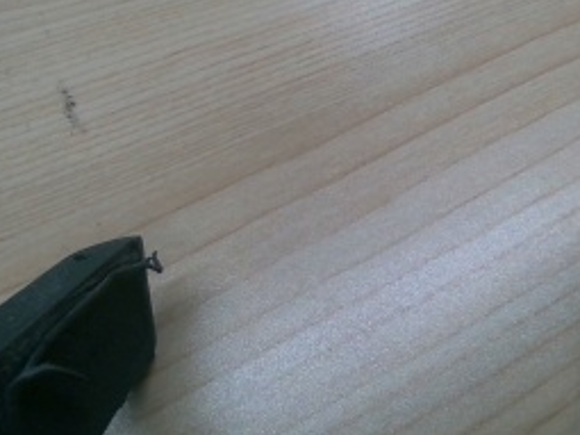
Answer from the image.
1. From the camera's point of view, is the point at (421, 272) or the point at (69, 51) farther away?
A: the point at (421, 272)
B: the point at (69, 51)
B: the point at (69, 51)
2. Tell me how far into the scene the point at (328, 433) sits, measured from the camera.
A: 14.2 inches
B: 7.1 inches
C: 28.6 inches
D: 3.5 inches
D: 3.5 inches
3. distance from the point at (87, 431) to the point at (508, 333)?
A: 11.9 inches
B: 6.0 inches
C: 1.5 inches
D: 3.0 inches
D: 3.0 inches
